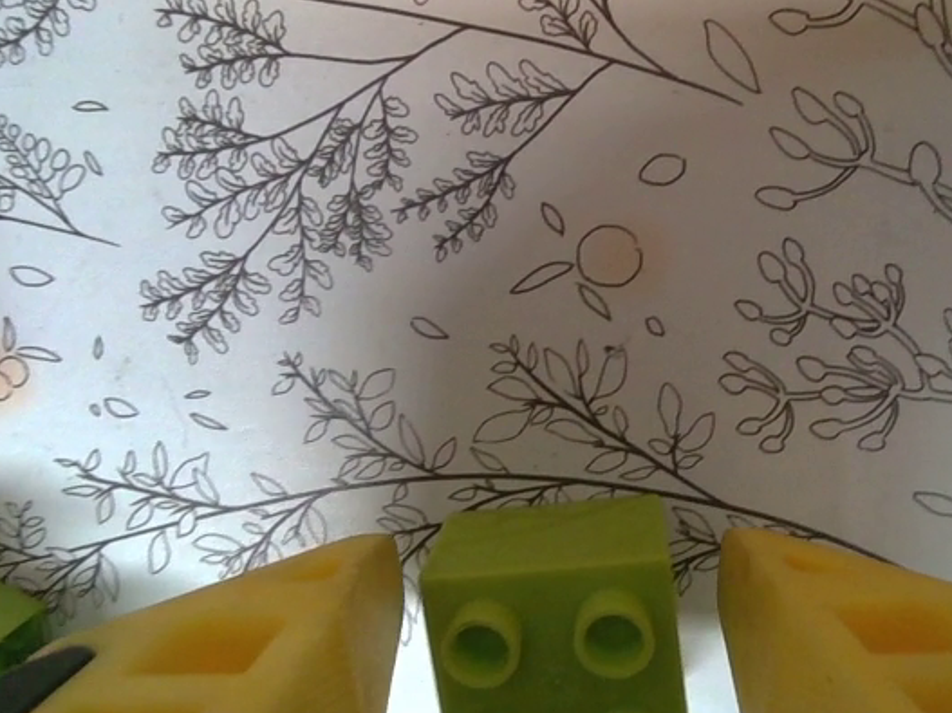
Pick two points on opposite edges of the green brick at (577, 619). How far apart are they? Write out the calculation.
Physical size ≈ 3.0 cm
Endpoints: (428, 633), (676, 611)
Apparent size = √((676 - 428)² + (633 - 611)²) = 249 px
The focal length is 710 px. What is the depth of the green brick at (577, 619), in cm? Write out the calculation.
Depth = focal length × physical size / apparent size = 710 × 3.0 / 249 = 8.6 cm
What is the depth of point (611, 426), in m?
0.102
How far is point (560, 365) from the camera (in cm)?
10.1
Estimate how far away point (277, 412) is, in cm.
10.5
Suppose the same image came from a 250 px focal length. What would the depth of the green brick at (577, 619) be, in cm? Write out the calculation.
Depth = focal length × physical size / apparent size = 250 × 3.0 / 249 = 3.0 cm
